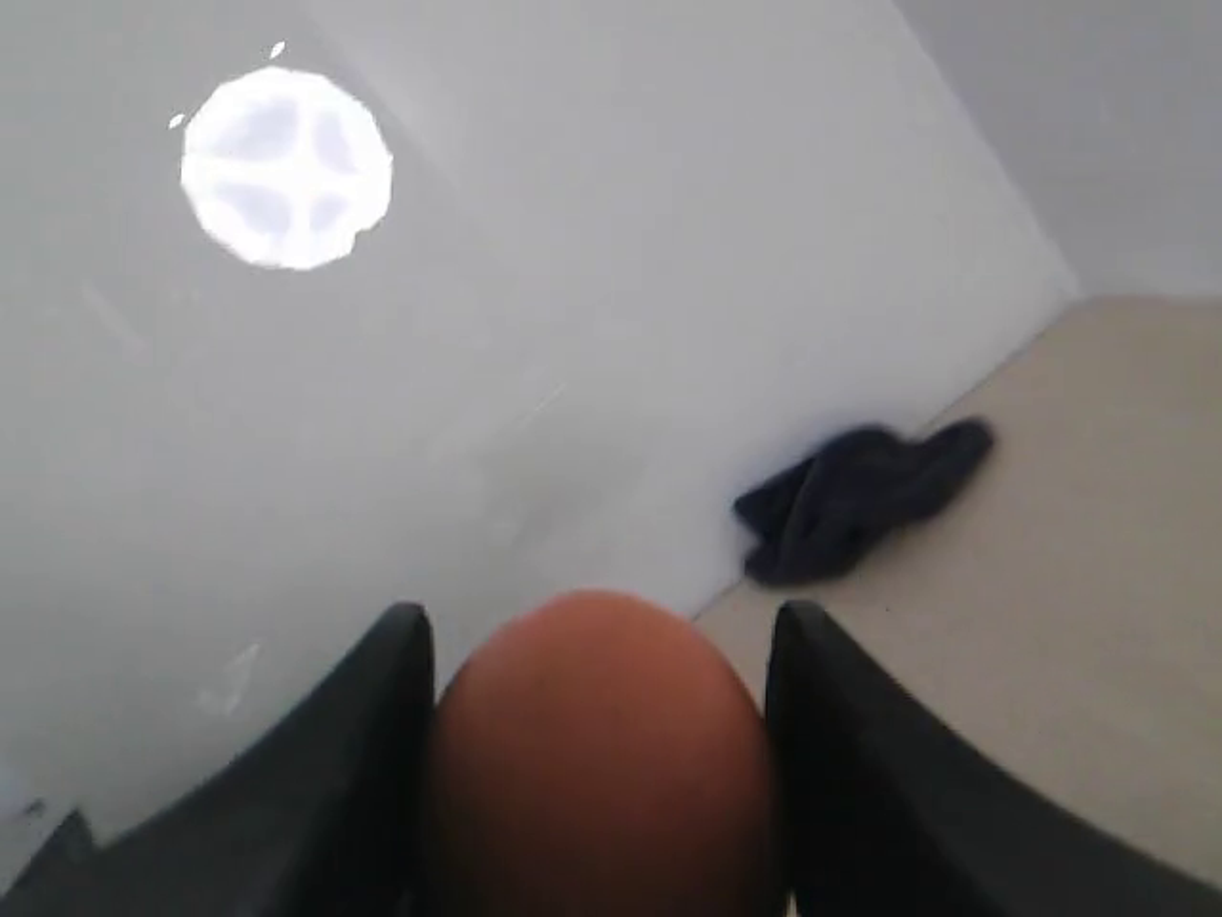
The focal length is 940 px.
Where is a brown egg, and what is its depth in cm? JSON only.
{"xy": [600, 782], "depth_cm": 8.8}
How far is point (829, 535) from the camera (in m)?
0.677
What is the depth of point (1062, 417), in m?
0.686
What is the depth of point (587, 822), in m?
0.086
